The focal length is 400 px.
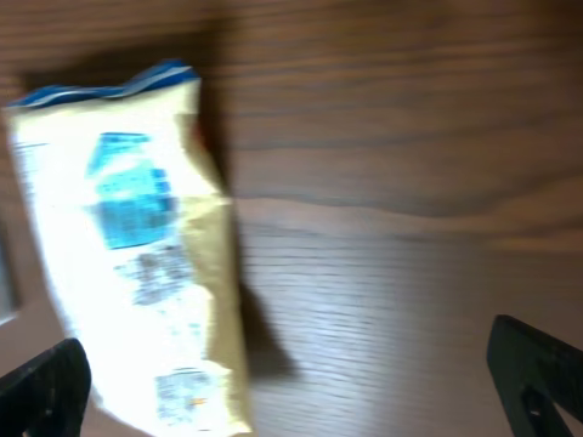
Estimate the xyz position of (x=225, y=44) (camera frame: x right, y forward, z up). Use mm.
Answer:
(-32, 189, 84)

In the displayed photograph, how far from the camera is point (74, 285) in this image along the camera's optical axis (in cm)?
20.4

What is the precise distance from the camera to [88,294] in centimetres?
19.9

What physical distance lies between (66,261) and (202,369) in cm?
9.2

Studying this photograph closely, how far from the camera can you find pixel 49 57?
213 millimetres

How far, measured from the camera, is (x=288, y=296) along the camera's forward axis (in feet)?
0.742

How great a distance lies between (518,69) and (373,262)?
107mm

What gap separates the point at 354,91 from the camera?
182 millimetres

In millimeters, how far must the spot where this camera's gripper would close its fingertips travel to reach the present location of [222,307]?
117

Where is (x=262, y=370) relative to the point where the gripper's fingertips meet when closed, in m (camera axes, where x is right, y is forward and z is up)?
(-0.014, 0.153, -0.062)

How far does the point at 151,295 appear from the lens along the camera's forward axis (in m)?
0.196

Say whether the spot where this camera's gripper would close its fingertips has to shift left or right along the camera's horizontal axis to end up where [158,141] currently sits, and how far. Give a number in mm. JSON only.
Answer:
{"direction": "left", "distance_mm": 55}

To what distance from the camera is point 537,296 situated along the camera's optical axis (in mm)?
193

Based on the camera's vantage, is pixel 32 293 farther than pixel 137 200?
Yes

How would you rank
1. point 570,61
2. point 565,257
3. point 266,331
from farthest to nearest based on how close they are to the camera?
point 266,331, point 565,257, point 570,61

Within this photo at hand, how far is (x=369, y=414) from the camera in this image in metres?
0.239

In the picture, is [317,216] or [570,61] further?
[317,216]

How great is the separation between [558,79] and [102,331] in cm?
24.4

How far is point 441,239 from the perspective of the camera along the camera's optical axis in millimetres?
195

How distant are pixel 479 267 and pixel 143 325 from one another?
170 millimetres

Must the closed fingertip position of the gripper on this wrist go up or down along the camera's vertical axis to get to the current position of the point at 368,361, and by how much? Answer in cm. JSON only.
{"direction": "down", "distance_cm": 4.7}

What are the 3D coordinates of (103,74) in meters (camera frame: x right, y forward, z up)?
(-0.102, 0.209, 0.078)

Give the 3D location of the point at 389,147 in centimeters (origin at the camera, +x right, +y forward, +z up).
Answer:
(4.6, 18.7, 3.3)

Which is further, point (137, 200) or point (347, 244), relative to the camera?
point (347, 244)

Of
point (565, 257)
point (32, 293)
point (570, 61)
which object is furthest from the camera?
point (32, 293)

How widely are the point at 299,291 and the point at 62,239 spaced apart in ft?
0.424

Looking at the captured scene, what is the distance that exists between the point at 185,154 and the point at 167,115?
1.9 centimetres
